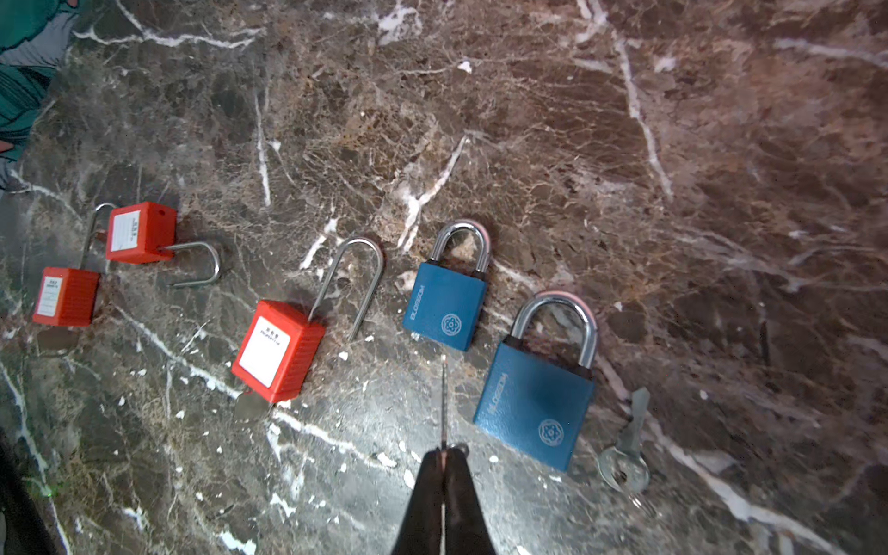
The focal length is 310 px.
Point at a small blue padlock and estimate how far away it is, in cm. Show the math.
Position in the image: (448, 293)
Endpoints: (433, 339), (471, 220)
Span in the image = √((471 − 433)² + (339 − 220)²) = 125 px
Actual span ≈ 6.2 cm
Depth = focal length × actual span ÷ span in the image = 310 × 6.2 ÷ 125 = 15.4 cm
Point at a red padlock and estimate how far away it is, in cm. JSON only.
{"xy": [75, 299], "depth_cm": 26.5}
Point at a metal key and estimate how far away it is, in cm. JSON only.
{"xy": [624, 471], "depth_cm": 13.7}
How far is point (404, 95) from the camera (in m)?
0.195
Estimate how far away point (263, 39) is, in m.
0.243
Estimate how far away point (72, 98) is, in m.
0.327
